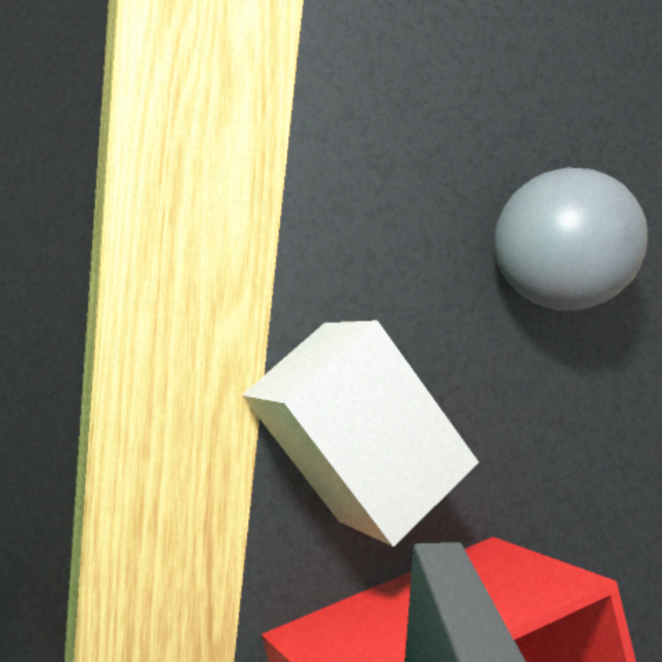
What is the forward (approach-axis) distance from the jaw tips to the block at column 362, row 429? 21.6 centimeters
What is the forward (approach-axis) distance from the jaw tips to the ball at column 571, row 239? 26.6 centimeters
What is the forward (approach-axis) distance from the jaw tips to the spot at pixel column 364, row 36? 34.0 centimeters
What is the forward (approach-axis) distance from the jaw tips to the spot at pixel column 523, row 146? 34.5 centimeters
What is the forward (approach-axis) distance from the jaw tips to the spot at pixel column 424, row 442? 22.1 centimeters
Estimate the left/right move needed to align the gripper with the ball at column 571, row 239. right: 17.1 centimeters
